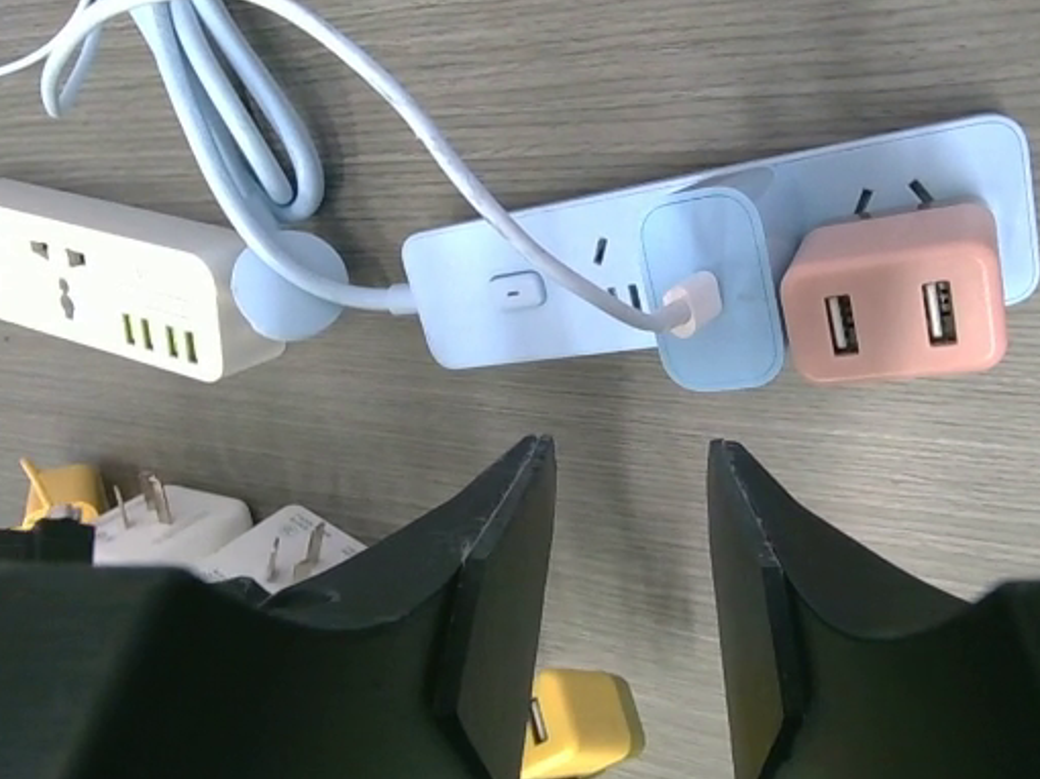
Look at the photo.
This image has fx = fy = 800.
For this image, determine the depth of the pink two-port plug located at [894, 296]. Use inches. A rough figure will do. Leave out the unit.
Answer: 6
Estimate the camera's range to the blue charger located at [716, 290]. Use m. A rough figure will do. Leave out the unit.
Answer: 0.16
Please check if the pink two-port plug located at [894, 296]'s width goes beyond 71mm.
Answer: No
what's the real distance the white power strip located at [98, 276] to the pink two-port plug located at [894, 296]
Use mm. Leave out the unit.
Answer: 289
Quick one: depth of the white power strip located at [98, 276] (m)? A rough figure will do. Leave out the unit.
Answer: 0.29
